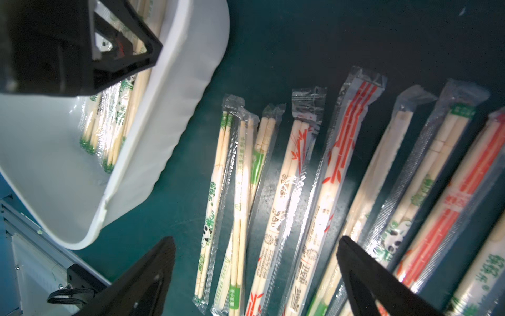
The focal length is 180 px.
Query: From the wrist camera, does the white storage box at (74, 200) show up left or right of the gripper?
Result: left
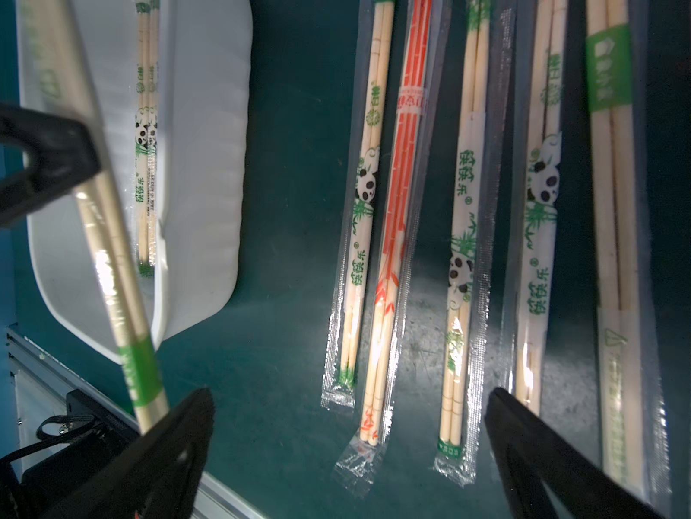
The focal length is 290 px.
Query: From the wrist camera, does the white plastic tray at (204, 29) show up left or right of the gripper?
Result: left
